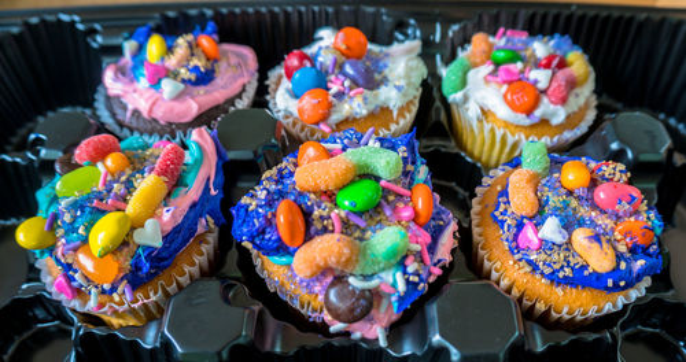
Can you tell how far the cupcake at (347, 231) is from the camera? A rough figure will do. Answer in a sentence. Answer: The z-distance from the camera to the cupcake at (347, 231) is 21 centimeters.
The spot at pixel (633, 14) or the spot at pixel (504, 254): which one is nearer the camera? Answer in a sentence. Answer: Weighing the spot at pixel (633, 14) against the spot at pixel (504, 254) for camera distance, the nearer is the spot at pixel (504, 254).
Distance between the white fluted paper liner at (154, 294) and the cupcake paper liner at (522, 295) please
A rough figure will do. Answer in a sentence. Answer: distance from the white fluted paper liner at (154, 294) to the cupcake paper liner at (522, 295) is roughly 12 centimeters
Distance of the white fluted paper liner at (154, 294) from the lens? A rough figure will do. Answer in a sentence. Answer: The white fluted paper liner at (154, 294) appears at a camera distance of 23 centimeters.
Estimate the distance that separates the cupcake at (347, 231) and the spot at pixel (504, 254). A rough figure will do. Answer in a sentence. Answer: The real-world distance between the cupcake at (347, 231) and the spot at pixel (504, 254) is approximately 6 centimeters.
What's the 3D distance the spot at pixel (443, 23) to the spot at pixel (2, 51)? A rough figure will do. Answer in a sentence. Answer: The 3D distance between the spot at pixel (443, 23) and the spot at pixel (2, 51) comes to 20 centimeters.
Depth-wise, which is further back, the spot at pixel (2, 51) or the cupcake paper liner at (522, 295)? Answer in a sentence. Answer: Comparing the spot at pixel (2, 51) with the cupcake paper liner at (522, 295), the object at greater depth is the spot at pixel (2, 51).
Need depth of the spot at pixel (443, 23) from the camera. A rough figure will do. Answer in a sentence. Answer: Along the camera's viewing axis, the spot at pixel (443, 23) is 32 centimeters out.
